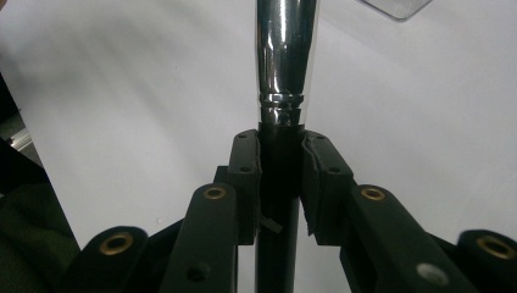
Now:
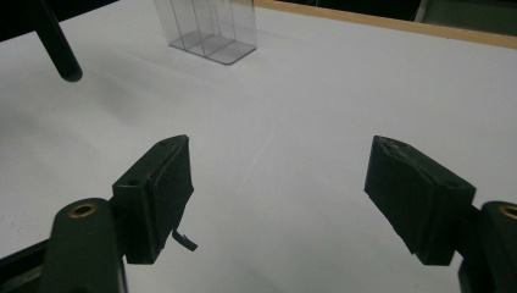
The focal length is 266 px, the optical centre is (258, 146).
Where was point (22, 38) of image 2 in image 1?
out of view
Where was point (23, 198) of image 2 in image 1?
[174, 199]
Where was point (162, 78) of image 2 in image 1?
hidden
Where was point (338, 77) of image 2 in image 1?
out of view
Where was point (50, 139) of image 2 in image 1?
[184, 117]
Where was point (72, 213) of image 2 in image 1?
on the gripper
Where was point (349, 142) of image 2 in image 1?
out of view
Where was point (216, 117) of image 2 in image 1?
[392, 120]
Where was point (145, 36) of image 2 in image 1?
out of view
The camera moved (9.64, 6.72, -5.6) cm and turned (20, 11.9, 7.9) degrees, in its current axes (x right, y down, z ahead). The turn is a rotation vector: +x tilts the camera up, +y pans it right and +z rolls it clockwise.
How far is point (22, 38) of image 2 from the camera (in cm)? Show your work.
Match in image 1: out of view, so can't triangulate
Estimated depth ≈ 43.9 cm
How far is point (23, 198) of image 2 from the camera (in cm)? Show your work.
Match in image 1: (174, 199)
Lens distortion: small
Without the rotation = (174, 199) rotated by (-20, -11.9, -7.9) degrees = (105, 339)
Parallax in y = 339 - 198 = 141 px
Pixels from centre = 339 - 146 = 193 px
Depth = (focal length × move down - pixels from centre × move ahead) / parallax = (266 × 6.72 - 193 × (-5.6)) / 141 = (1787.52 - (-1080.8)) / 141 = 2868.32 / 141 = 20.3 cm
